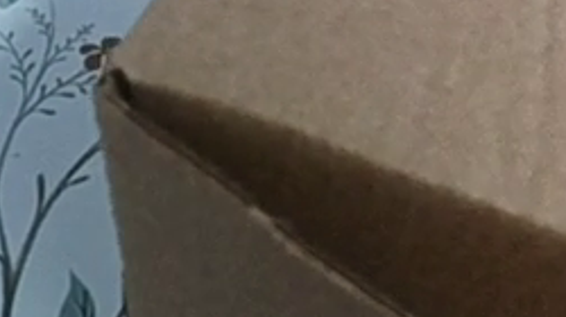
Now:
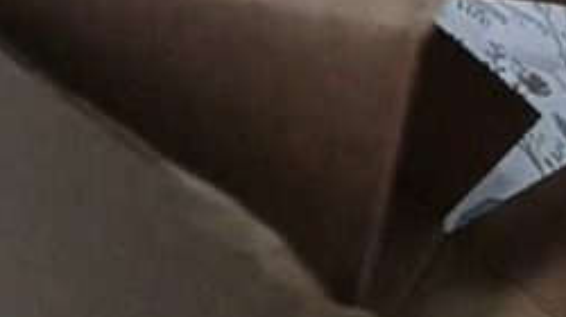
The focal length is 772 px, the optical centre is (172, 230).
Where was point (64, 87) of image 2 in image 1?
moved
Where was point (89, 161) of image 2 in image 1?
moved
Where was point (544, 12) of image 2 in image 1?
out of view
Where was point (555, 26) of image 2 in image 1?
out of view
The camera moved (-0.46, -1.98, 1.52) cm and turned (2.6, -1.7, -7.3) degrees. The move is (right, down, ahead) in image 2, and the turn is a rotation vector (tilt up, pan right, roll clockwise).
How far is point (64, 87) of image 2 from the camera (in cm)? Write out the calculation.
Match in image 1: it moved, so can't triangulate
Depth by eye ≈ 6.5 cm
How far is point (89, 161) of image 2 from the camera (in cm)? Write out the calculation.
Match in image 1: it moved, so can't triangulate
Depth by eye ≈ 6.5 cm
